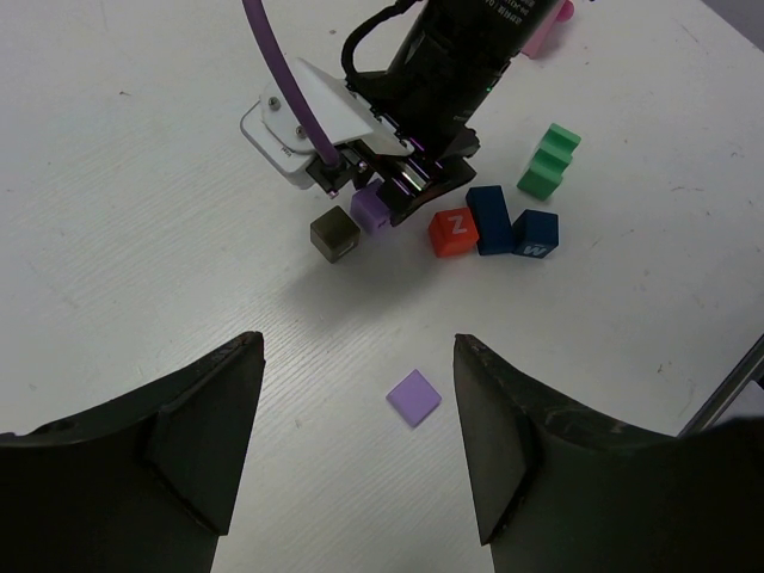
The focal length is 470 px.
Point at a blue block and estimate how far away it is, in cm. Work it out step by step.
Location: (486, 203)
Opposite edges: (482, 186), (499, 254)
Span in the image = sqrt((499 - 482)^2 + (254 - 186)^2) = 70 px
Actual span: about 6.2 cm
Distance from the camera = focal length * actual span / span in the image = 470 * 6.2 / 70 = 41.6 cm
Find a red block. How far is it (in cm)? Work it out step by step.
Location: (451, 229)
Opposite edges: (431, 239), (474, 224)
Span in the image = sqrt((474 - 431)^2 + (239 - 224)^2) = 46 px
Actual span: about 3.7 cm
Distance from the camera = focal length * actual span / span in the image = 470 * 3.7 / 46 = 37.8 cm
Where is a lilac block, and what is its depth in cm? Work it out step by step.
Location: (414, 399)
Opposite edges: (398, 413), (430, 384)
Span in the image = sqrt((430 - 398)^2 + (413 - 384)^2) = 43 px
Actual span: about 3.2 cm
Distance from the camera = focal length * actual span / span in the image = 470 * 3.2 / 43 = 35.0 cm
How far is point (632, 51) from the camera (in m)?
0.50
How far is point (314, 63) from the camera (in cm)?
45.0
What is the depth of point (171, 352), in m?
0.35
